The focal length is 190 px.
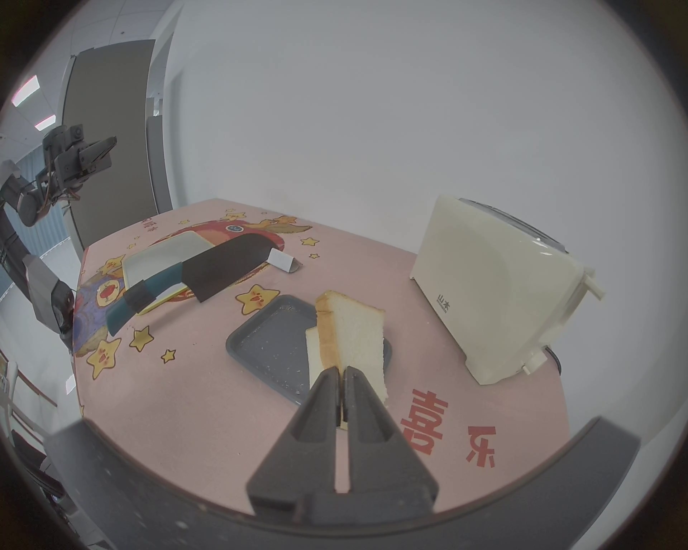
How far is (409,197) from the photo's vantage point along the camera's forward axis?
0.377 metres

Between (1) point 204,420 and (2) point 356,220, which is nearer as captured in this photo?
(1) point 204,420

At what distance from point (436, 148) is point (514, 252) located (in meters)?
0.273

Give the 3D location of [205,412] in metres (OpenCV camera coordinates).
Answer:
(-0.110, 0.110, 0.105)

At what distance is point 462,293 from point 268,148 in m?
0.676

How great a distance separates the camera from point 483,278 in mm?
186

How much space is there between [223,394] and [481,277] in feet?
0.949

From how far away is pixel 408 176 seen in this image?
35.7 centimetres

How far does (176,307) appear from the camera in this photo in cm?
16.9

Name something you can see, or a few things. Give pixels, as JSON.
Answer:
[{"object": "pale held slice", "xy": [351, 334]}]

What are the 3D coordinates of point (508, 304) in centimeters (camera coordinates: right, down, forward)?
(17.0, 3.1, 15.2)

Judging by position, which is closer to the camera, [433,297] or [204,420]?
[204,420]

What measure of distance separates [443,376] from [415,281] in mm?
172

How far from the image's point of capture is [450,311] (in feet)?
0.757

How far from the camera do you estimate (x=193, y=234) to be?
283 mm

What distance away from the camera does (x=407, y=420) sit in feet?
0.448

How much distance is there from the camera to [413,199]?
37.3 cm

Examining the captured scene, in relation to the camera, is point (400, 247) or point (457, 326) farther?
point (400, 247)
